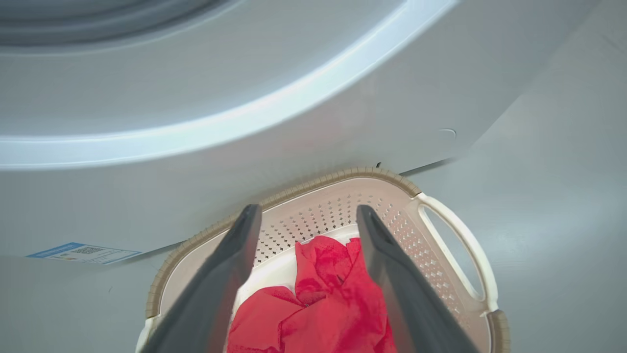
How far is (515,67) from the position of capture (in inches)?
6.93

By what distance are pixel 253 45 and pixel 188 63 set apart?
38 mm

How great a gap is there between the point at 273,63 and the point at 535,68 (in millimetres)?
210

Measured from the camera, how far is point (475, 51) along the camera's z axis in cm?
15.2

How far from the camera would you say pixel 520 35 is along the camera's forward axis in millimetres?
144

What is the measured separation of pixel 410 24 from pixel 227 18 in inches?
3.80

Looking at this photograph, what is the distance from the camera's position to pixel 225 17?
0.119 m

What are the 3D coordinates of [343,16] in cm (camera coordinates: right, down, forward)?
(1.6, -9.2, 12.5)

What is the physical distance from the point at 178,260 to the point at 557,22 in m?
0.337

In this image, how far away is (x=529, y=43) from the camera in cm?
15.4

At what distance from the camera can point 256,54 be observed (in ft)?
0.445

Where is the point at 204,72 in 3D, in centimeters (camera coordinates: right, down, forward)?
(-6.4, -6.7, 13.7)

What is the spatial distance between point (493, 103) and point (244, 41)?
23.4cm

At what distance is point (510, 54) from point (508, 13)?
4.5 centimetres

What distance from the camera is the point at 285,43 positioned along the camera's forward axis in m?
0.134

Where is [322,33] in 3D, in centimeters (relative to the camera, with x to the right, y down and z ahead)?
(0.5, -8.6, 13.1)

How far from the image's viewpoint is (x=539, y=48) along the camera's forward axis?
0.160 m

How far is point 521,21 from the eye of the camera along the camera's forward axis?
13.4 centimetres
